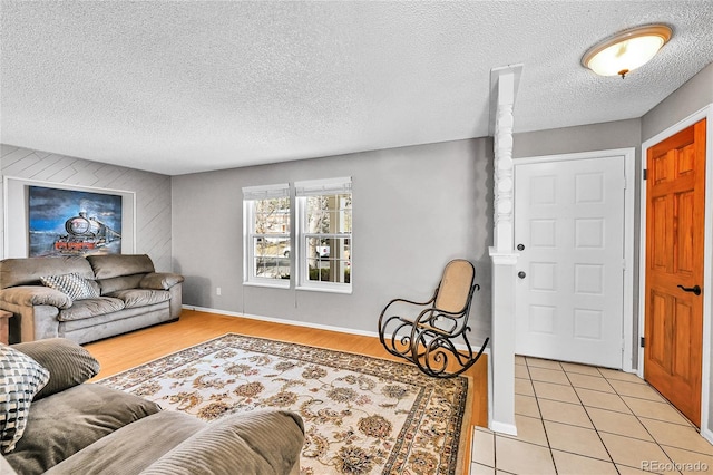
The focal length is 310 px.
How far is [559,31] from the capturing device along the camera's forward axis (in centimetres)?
166

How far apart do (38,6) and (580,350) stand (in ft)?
14.8

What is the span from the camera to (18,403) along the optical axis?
1161 millimetres

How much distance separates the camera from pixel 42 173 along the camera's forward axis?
154 inches

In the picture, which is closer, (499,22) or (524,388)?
(499,22)

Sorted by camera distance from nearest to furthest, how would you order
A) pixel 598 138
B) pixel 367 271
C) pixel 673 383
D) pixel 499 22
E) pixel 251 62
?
pixel 499 22 → pixel 251 62 → pixel 673 383 → pixel 598 138 → pixel 367 271

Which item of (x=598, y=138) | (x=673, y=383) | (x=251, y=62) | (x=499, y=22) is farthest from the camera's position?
(x=598, y=138)

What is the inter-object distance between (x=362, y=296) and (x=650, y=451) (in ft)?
8.95

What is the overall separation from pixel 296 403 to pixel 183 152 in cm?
330

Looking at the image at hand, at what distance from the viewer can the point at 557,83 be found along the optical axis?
2215mm

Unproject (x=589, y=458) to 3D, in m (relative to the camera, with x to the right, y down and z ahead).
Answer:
(1.32, 1.25, 1.77)

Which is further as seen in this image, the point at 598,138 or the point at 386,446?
the point at 598,138

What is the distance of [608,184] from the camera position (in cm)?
288

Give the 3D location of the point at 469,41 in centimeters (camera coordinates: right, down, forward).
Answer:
(63, -108, 173)

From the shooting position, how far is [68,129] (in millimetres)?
3117

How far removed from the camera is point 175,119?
2.88 m

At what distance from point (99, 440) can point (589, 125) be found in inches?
160

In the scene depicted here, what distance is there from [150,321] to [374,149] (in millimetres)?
3732

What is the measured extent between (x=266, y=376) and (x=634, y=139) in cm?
392

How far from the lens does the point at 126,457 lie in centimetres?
106

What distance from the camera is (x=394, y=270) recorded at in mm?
3775

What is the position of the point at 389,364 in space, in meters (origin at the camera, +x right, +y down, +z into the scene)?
(0.32, 1.22, 3.01)

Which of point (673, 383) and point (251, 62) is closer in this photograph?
point (251, 62)
